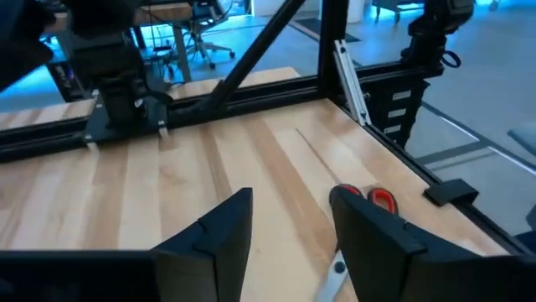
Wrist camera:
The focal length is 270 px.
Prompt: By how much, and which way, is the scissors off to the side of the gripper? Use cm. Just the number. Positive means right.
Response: +11.8

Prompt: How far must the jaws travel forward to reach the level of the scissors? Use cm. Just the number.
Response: 18.4

